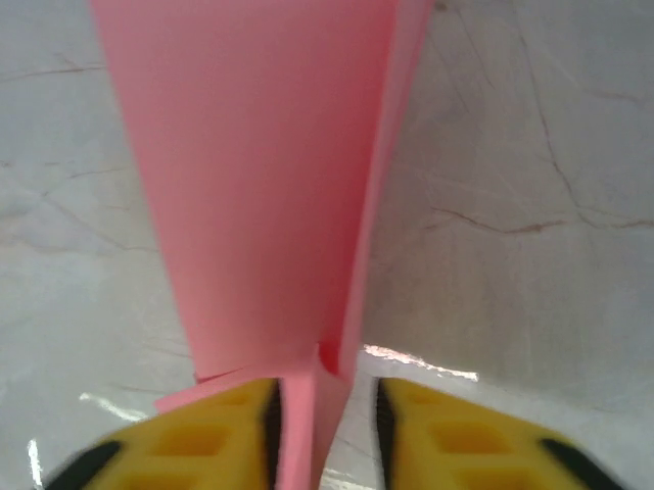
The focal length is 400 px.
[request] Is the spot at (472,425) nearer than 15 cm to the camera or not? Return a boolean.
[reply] true
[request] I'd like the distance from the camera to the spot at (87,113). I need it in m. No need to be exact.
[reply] 0.11 m
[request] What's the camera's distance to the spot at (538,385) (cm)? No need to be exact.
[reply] 10 cm
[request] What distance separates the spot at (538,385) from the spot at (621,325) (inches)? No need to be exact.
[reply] 1 in
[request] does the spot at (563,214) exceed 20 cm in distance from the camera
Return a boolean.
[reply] false
